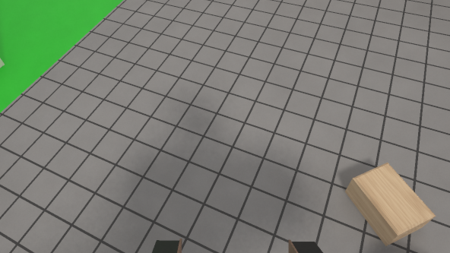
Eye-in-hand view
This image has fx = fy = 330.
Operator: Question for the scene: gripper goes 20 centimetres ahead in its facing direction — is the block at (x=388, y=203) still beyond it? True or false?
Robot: false
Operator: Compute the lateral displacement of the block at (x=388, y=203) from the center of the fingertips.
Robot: Approximately 10.7 centimetres to the right.
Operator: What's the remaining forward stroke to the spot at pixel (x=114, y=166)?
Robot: About 15.6 centimetres along the axis.
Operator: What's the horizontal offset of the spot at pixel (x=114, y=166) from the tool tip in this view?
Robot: Close to 8.6 centimetres to the left.
